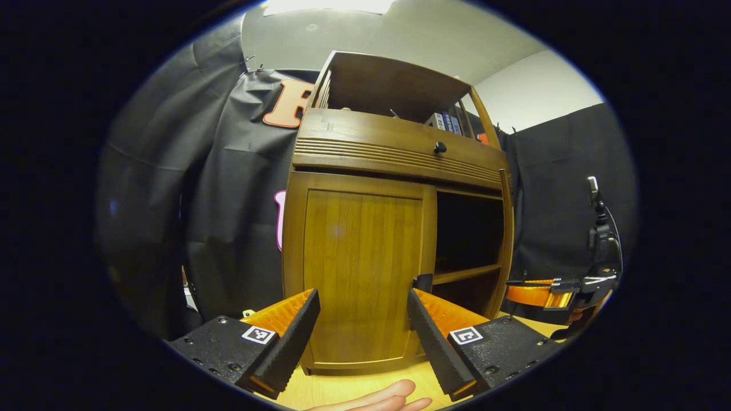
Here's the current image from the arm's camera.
| distance camera to the double-door shoe cabinet at [394, 228] | 0.315 meters |
| depth to the shelf at [465, 274] | 0.372 meters |
| depth to the spot at [229, 204] | 0.508 meters |
